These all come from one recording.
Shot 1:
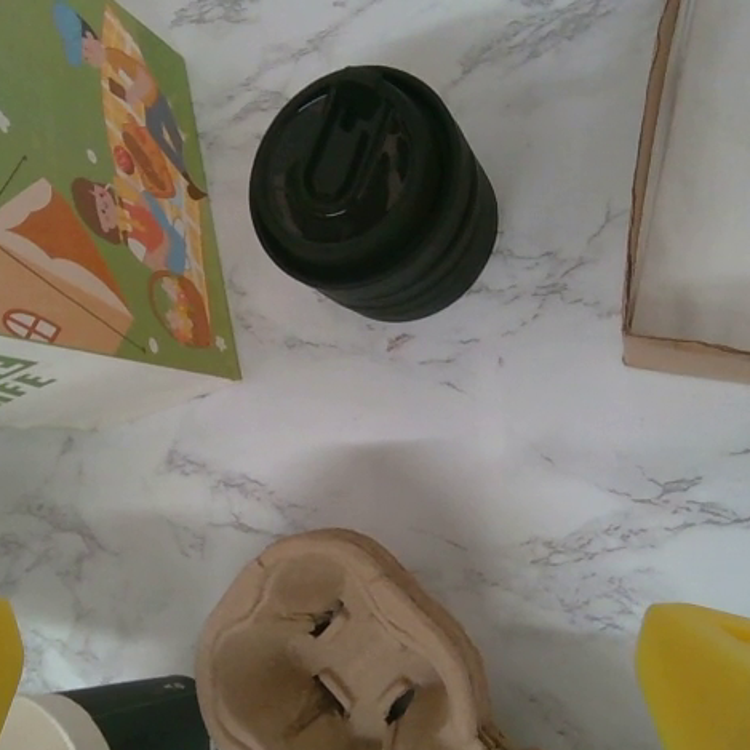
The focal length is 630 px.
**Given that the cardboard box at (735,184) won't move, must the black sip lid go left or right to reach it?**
right

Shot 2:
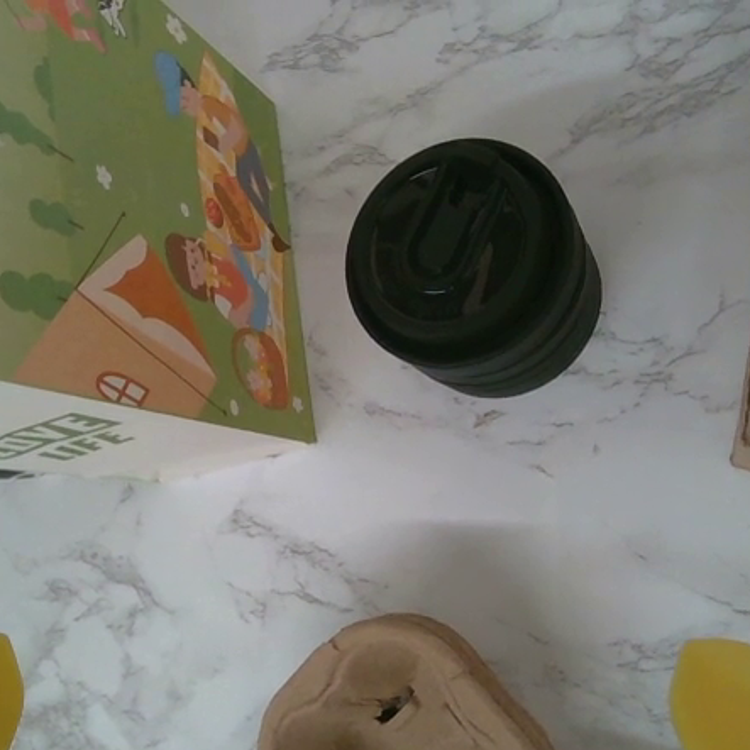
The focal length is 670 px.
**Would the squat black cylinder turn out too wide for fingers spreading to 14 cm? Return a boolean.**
false

